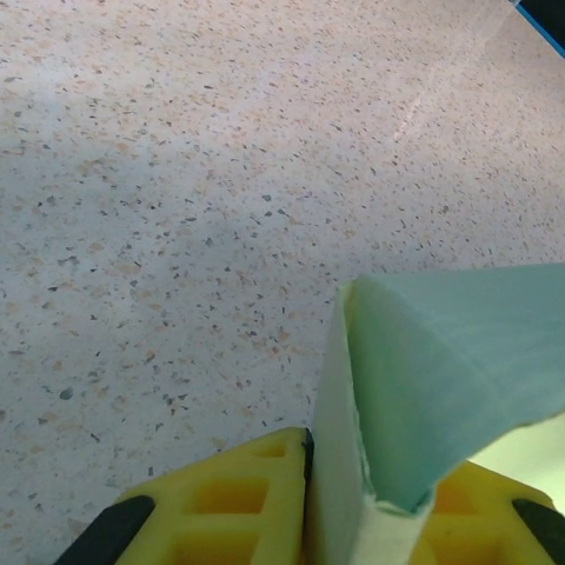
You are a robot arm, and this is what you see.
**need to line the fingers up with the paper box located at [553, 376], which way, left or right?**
right

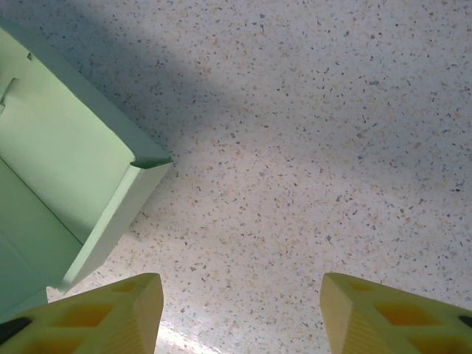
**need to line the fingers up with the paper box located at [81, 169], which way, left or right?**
left

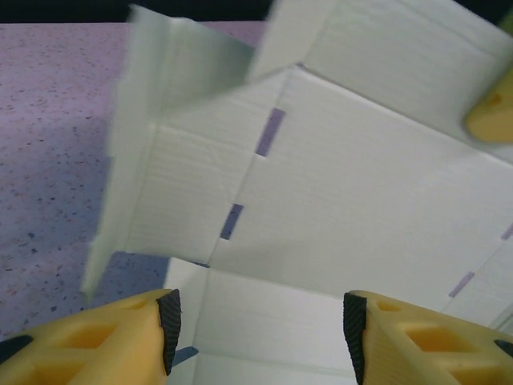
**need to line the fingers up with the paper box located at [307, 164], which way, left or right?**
right

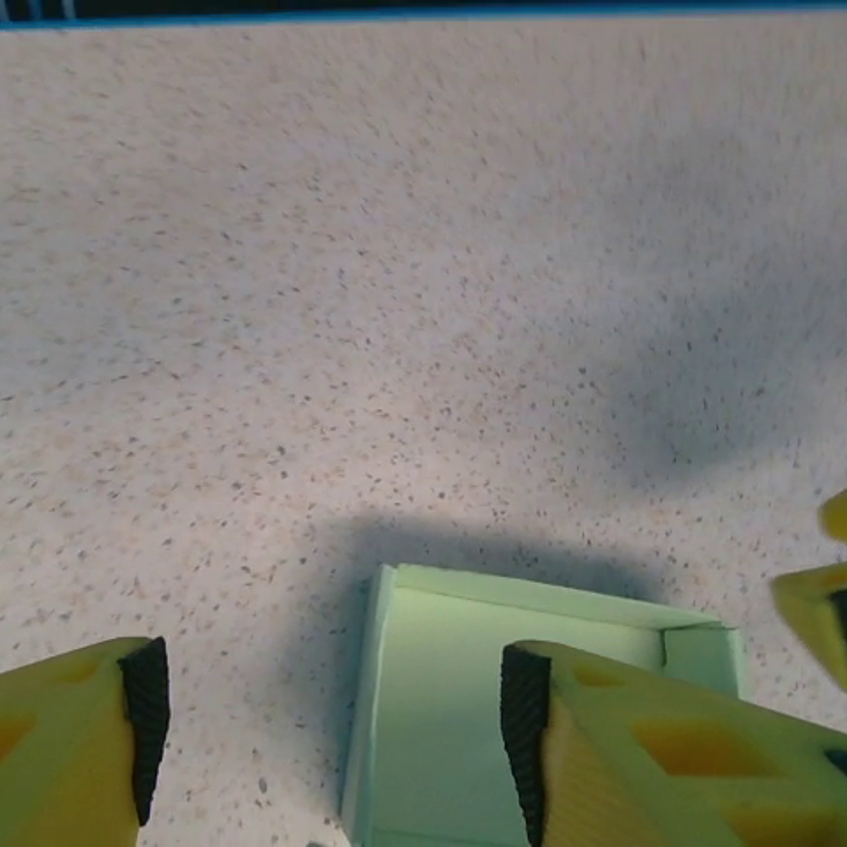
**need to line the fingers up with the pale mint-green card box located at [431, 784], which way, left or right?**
right

